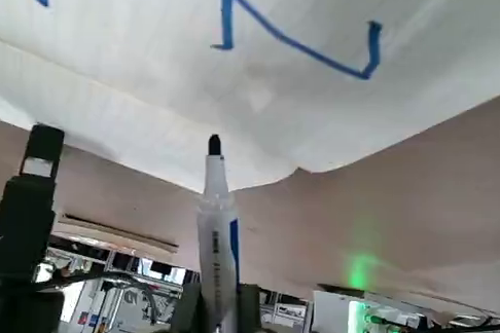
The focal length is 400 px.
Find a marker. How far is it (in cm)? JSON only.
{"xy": [216, 216], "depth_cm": 13.2}
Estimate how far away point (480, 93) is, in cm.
12.9
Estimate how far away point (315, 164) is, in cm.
21.1
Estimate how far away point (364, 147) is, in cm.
18.2
